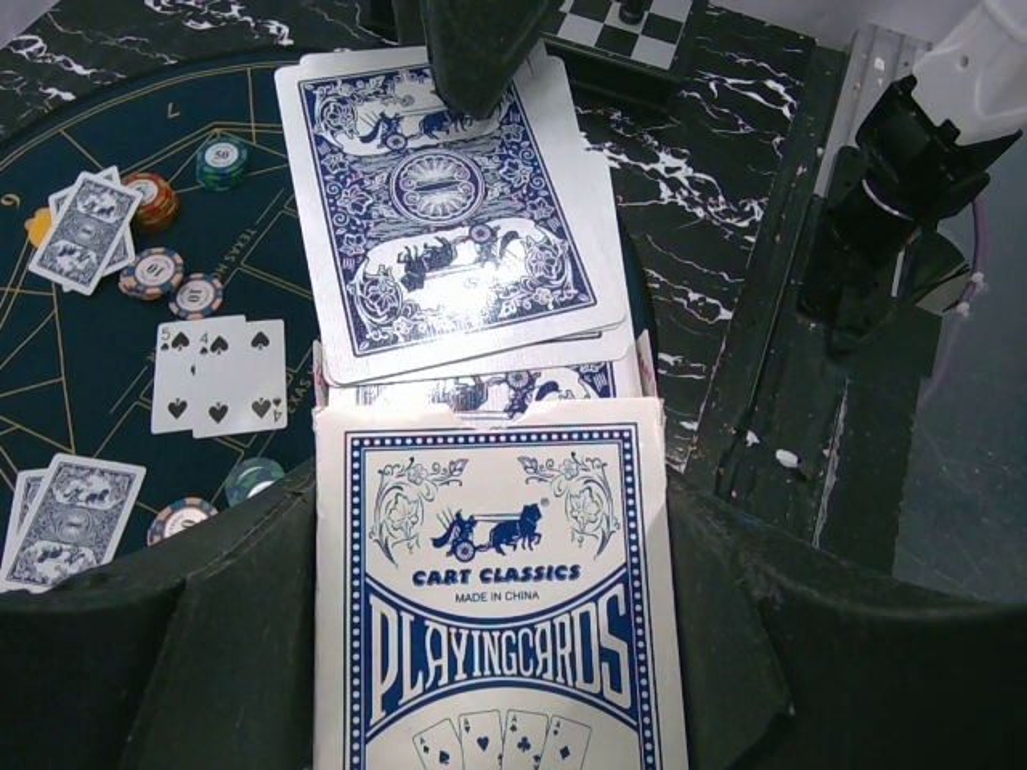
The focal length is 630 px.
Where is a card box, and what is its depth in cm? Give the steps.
Location: (498, 626)
Edge pixels: (316, 579), (673, 579)
Size in pixels = 673 - 316 = 357 px
Actual size ≈ 6.3 cm
Distance from the camera = focal length · actual size / size in pixels = 630 · 6.3 / 357 = 11.1 cm
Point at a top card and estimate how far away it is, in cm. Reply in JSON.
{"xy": [440, 209], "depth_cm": 13.9}
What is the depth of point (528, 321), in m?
0.130
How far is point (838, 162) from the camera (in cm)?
57.6
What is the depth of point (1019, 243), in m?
0.564
